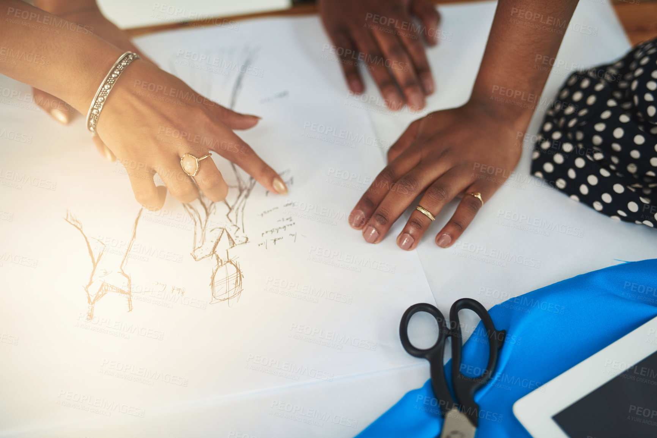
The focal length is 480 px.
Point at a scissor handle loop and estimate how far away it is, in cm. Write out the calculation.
Position in the image: (494, 348)
Edge pixels: (470, 420), (474, 299)
Size in pixels = √((474 − 470)² + (420 − 299)²) = 121 px
Actual size ≈ 11.5 cm
Depth = focal length × actual size ÷ size in pixels = 480 × 11.5 ÷ 121 = 45.6 cm
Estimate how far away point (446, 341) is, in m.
0.487
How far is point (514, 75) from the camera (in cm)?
58.7
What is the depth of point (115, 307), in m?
0.515
